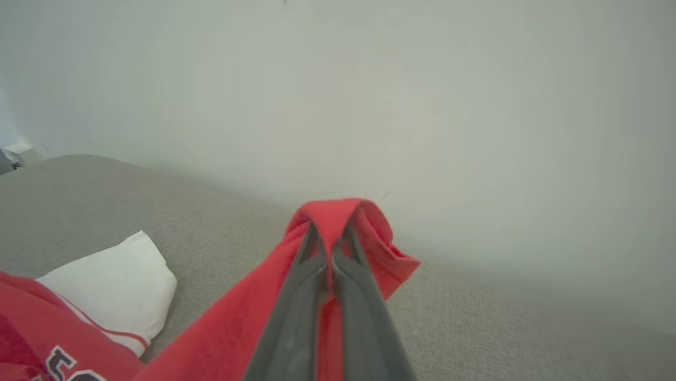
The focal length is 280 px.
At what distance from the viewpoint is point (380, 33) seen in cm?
35.7

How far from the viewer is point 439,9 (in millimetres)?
324

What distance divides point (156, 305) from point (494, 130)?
41.8 centimetres

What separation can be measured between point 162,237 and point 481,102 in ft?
1.368

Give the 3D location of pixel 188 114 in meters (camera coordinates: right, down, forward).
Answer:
(-0.281, -0.142, 0.532)

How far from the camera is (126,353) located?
18.3 centimetres

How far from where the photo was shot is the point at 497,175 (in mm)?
376

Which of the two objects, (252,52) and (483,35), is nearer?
(483,35)

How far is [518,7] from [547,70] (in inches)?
2.93

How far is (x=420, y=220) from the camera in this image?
0.448 m

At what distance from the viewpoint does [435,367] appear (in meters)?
0.200

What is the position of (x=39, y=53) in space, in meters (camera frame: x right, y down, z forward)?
(-0.684, -0.315, 0.622)

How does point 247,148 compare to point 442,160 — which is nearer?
point 442,160

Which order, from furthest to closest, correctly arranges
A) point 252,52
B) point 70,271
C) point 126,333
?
point 252,52
point 70,271
point 126,333

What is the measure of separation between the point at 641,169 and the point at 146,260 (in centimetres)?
56.6

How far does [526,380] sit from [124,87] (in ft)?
2.523

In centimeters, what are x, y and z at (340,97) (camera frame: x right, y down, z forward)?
(0.5, -13.3, 41.2)

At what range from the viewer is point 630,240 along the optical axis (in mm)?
344

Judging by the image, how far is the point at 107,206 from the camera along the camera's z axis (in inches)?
14.67

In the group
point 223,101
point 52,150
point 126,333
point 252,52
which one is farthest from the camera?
point 52,150

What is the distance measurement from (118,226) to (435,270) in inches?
15.13

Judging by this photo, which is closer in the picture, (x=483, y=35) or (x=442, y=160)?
(x=483, y=35)

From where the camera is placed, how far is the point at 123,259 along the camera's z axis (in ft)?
0.903
